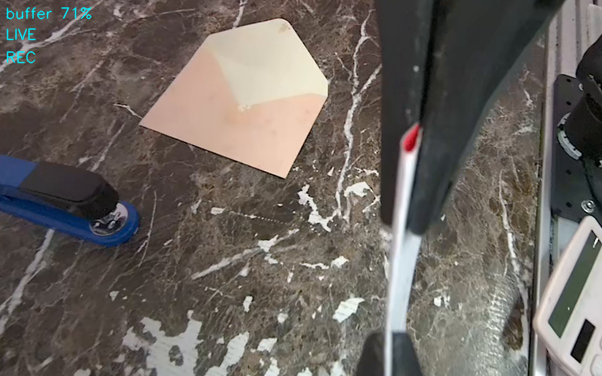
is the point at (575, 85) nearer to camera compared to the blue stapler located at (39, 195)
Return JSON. {"value": false}
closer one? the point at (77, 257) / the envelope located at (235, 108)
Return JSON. {"value": "point at (77, 257)"}
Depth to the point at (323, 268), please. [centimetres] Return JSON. {"value_cm": 38.4}
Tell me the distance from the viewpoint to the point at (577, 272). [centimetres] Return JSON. {"value_cm": 33.2}
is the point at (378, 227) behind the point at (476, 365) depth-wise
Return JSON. {"value": true}
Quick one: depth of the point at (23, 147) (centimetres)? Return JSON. {"value_cm": 45.3}
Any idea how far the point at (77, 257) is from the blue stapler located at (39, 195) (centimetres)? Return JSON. {"value_cm": 6.0}
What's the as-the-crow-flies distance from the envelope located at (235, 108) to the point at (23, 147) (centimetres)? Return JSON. {"value_cm": 19.1}
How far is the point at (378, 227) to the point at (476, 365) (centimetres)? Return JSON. {"value_cm": 13.5}
